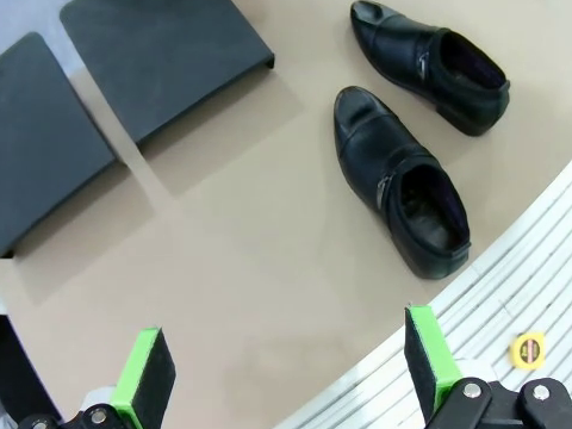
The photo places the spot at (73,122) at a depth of 496 millimeters.
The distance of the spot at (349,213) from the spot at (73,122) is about 370 millimeters.
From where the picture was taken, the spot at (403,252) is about 477 millimeters away.
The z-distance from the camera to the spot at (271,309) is 508 millimeters.
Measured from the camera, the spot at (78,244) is 538 millimeters away.
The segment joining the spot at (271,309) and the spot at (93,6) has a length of 473 millimeters.
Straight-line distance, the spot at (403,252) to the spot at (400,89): 244 millimeters.
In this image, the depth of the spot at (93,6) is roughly 514 millimeters.
